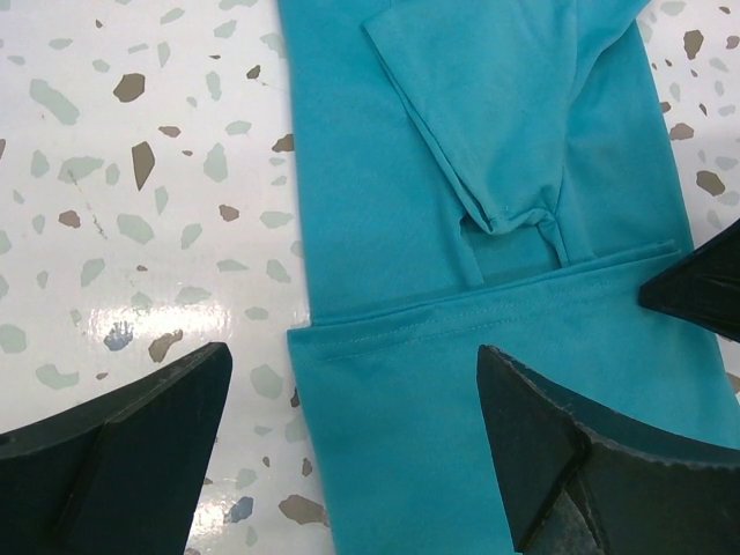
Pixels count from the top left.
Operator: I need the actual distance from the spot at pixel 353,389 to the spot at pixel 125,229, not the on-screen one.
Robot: 14.3 cm
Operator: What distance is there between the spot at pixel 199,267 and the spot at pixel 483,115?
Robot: 17.9 cm
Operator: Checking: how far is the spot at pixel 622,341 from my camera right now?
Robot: 25.1 cm
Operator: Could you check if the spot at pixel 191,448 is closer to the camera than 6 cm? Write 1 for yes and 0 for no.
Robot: 0
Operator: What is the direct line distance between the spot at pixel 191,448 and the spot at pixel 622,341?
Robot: 23.0 cm
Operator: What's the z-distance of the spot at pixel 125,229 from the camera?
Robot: 23.0 cm
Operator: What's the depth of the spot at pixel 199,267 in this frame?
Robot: 23.2 cm
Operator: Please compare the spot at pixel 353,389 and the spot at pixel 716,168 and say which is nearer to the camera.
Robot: The spot at pixel 353,389
